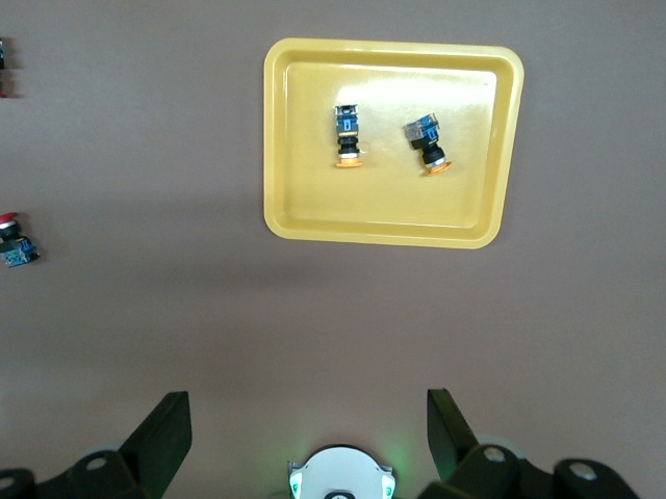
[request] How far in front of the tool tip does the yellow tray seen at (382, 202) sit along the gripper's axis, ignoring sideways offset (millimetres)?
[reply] 432mm
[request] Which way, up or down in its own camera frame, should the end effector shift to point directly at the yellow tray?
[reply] up
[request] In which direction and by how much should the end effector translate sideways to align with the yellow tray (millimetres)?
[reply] 83mm to the right
